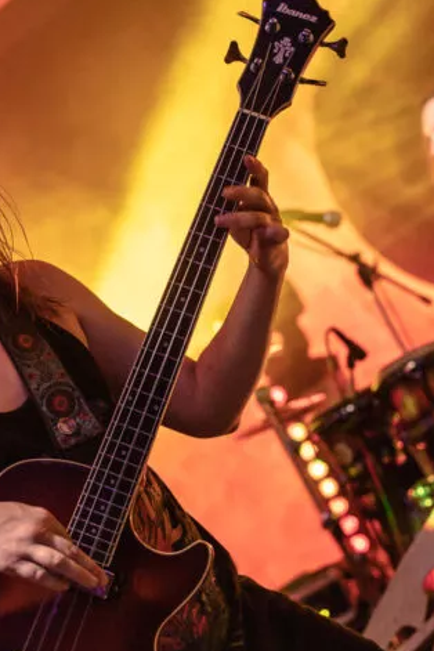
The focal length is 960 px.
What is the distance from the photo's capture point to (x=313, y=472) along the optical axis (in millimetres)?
5049

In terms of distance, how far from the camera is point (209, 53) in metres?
5.27

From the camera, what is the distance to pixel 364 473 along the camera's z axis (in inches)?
191

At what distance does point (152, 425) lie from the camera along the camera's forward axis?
62.9 inches

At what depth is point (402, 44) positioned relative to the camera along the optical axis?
17.4 feet

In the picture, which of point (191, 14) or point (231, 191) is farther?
point (191, 14)

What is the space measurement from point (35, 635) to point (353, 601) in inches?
149

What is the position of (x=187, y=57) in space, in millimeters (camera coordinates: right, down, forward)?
(-163, -1460, 5304)

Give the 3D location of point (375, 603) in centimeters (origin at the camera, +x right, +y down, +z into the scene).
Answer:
(78, 137, 472)

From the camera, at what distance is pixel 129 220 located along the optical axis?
18.1 ft

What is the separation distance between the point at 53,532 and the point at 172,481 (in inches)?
166

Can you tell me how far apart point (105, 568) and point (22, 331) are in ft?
1.73

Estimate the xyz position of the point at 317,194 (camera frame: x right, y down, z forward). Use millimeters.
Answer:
(577, -756, 5585)

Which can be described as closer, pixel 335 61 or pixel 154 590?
pixel 154 590

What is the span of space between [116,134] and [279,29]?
363 cm

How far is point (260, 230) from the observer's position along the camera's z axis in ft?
5.46

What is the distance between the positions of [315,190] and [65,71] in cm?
156

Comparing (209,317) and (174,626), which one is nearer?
(174,626)

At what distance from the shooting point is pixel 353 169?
5.53 meters

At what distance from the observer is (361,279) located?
17.9ft

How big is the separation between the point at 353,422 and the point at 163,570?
343cm
